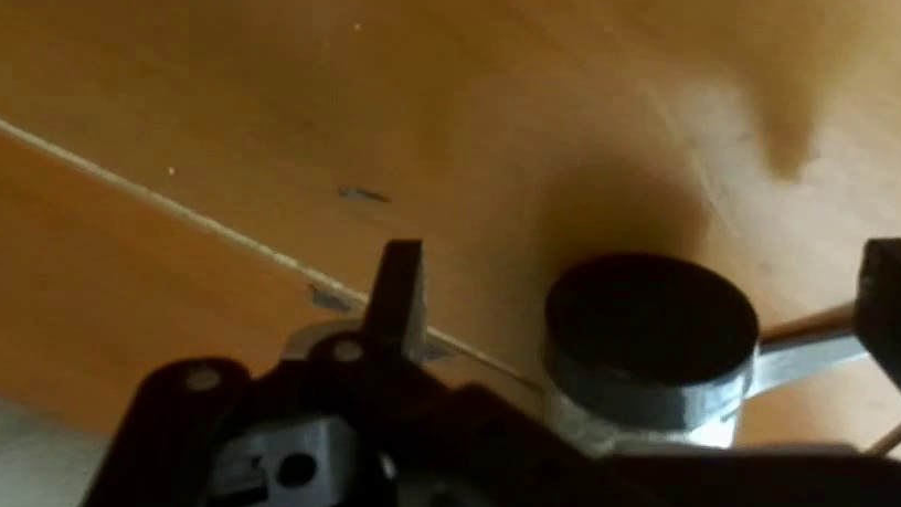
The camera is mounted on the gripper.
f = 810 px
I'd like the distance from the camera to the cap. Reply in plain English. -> Looking through the camera, the cap is about 0.165 m away.
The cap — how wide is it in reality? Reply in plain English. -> The true width of the cap is 0.042 m.
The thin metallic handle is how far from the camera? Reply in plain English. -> The thin metallic handle lies at roughly 0.199 m from the camera.
